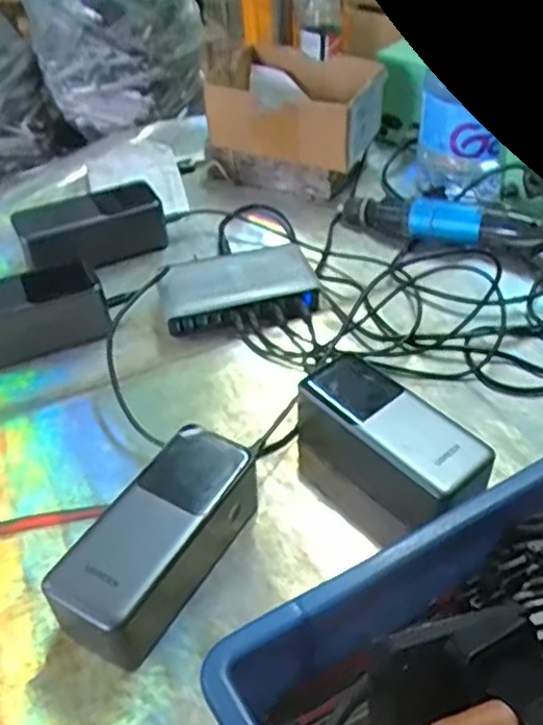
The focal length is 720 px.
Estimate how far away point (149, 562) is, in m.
0.383
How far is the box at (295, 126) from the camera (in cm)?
73.6
